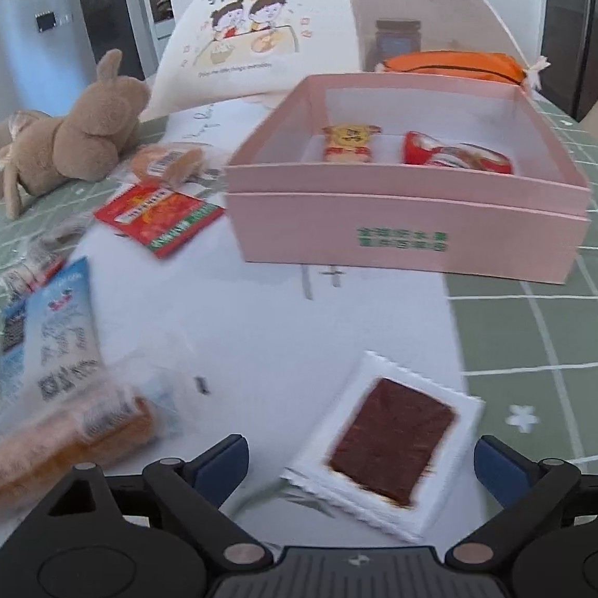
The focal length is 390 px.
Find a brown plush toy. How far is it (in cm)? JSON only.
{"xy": [83, 144], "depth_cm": 30.9}
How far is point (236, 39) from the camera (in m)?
0.374
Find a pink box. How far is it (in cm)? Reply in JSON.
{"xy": [297, 207], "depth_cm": 19.3}
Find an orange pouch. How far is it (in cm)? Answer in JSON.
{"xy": [456, 64], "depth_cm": 28.5}
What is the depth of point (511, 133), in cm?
29.5
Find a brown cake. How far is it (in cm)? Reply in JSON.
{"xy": [395, 432], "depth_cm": 16.1}
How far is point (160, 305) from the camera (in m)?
0.215
